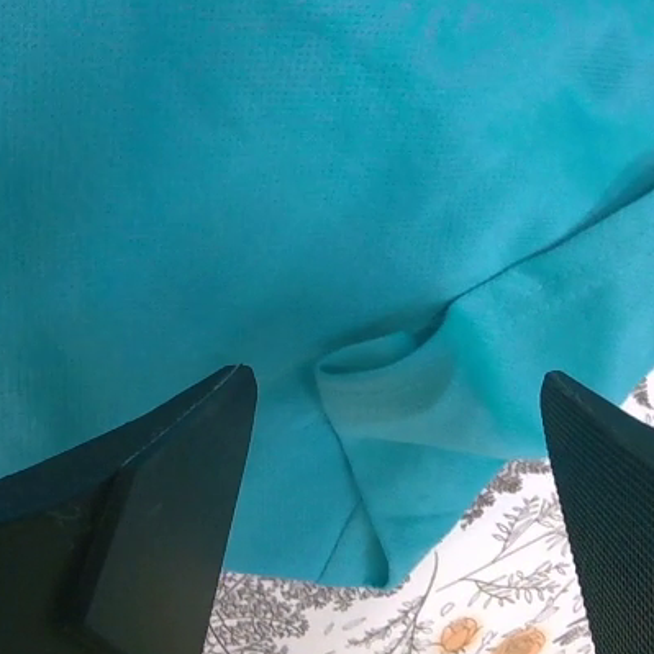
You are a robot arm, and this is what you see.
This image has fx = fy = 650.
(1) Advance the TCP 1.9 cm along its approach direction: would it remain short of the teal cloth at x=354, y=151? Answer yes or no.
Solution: Yes
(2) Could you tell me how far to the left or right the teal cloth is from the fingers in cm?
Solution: 0.9 cm to the left
